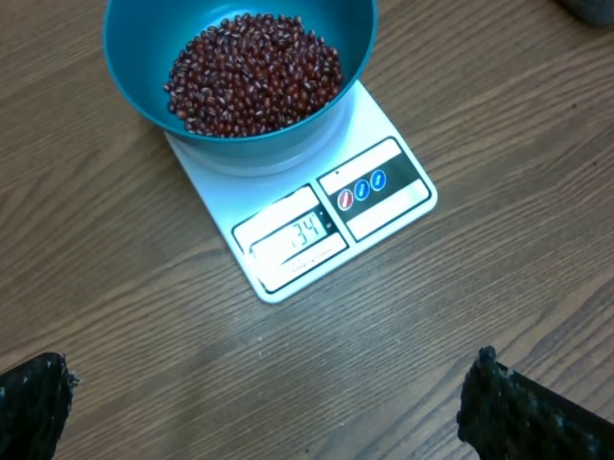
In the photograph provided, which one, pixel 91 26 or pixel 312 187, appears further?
pixel 91 26

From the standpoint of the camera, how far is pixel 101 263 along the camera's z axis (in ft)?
1.032

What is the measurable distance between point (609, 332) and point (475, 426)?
0.906ft

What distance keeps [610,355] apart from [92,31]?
0.499m

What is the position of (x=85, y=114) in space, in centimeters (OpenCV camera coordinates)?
(-19.5, -10.2, 34.9)

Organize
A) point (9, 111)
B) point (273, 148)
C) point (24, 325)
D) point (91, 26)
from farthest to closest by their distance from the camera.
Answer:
point (91, 26) → point (9, 111) → point (24, 325) → point (273, 148)

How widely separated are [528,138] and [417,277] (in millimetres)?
148

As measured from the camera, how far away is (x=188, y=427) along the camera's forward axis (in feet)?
0.936

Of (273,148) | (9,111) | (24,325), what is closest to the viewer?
(273,148)

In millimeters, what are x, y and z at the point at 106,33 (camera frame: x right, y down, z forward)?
(-123, -121, 245)

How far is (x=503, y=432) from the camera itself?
0.085m

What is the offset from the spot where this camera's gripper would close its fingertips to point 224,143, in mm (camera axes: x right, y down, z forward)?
(-38, -83, 139)

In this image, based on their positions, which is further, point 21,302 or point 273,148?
point 21,302

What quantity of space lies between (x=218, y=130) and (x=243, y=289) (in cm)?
11.7

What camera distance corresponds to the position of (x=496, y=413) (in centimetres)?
8.6

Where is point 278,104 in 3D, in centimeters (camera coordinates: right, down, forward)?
(-2.0, -8.6, 28.4)

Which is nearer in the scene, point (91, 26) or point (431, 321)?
point (431, 321)

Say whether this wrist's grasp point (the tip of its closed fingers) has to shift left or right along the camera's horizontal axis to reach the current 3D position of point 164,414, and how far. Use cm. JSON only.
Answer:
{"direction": "left", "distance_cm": 9.3}

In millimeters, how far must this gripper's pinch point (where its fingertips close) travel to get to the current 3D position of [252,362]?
214

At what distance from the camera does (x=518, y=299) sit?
0.312m

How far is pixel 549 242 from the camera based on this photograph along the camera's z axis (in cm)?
32.3

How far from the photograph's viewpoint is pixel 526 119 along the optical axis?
1.148ft

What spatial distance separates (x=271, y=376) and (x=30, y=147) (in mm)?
282

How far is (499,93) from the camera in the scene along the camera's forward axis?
0.356 m

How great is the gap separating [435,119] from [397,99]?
3.6 centimetres

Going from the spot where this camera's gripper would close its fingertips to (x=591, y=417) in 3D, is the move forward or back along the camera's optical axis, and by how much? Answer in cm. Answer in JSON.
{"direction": "back", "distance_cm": 2.5}

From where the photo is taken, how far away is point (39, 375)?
7.9 centimetres
